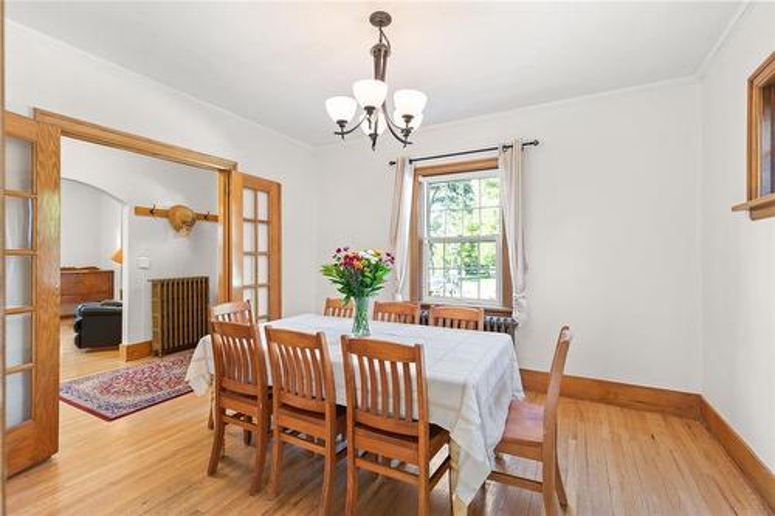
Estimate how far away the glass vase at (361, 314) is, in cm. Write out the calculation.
Opposite edges: (361, 297), (361, 337)
Physical size ≈ 25.5 cm
Size in the image = 337 − 297 = 40 px
Focal length ≈ 380 px
Depth = focal length × physical size / size in the image = 380 × 25.5 / 40 = 242.2 cm
